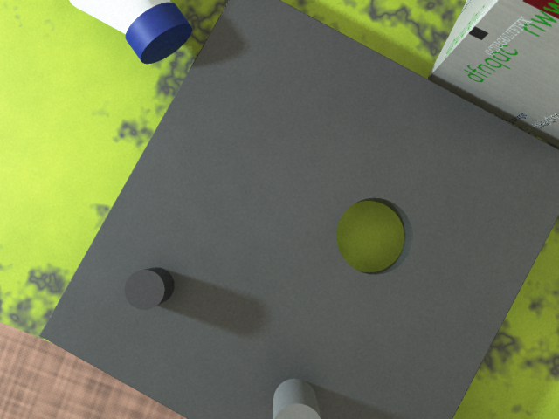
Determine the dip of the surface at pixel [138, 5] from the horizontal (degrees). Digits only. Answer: 25
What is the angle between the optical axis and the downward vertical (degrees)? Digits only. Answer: 3
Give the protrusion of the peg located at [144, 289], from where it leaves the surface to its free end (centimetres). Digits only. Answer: 2.5
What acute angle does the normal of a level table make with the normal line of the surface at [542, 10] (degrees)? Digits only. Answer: 90
